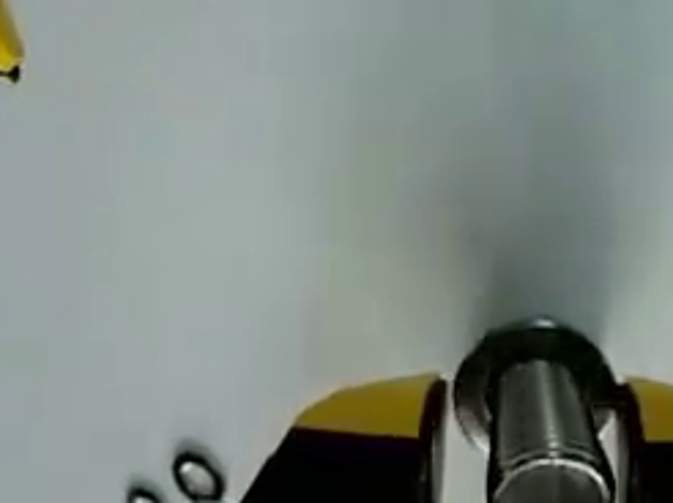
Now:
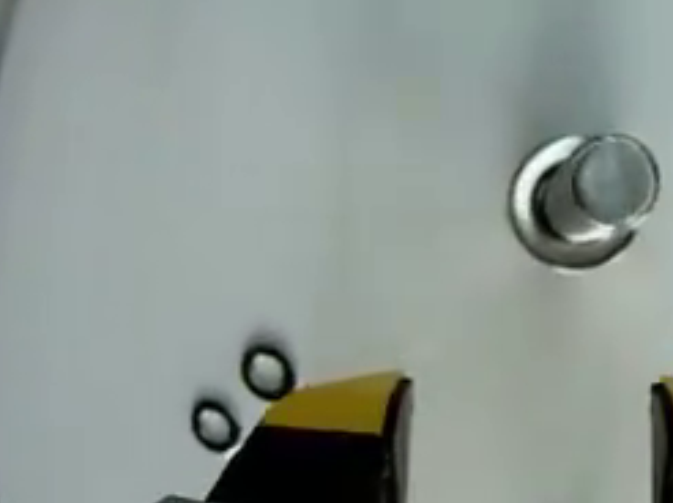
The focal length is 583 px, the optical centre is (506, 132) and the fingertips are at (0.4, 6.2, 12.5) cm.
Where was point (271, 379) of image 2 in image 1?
[201, 484]
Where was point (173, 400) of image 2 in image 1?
[112, 480]
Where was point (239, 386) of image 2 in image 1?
[170, 483]
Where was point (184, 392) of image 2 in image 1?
[120, 475]
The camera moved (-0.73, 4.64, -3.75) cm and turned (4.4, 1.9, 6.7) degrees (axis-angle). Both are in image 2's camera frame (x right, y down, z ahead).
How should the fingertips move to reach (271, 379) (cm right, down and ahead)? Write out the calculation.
In image 1: (201, 484)
Lens distortion: too large to triangulate
Depth ≈ 15.6 cm
Right of the camera ≈ -7.2 cm
Down from the camera ≈ 7.6 cm
Offset = (right, down, depth) − fingertips = (-7.2, 7.6, 15.6) − (0.4, 6.2, 12.5) = (-7.6, 1.4, 3.1) cm
Would the fingertips close on that exact spot? no
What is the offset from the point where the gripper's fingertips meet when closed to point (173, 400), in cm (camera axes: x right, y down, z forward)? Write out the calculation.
In image 1: (112, 480)
Lens distortion: too large to triangulate
Depth ≈ 15.3 cm
Right of the camera ≈ -10.9 cm
Down from the camera ≈ 8.8 cm
Offset = (right, down, depth) − fingertips = (-10.9, 8.8, 15.3) − (0.4, 6.2, 12.5) = (-11.3, 2.6, 2.8) cm
Would the fingertips close on that exact spot? no
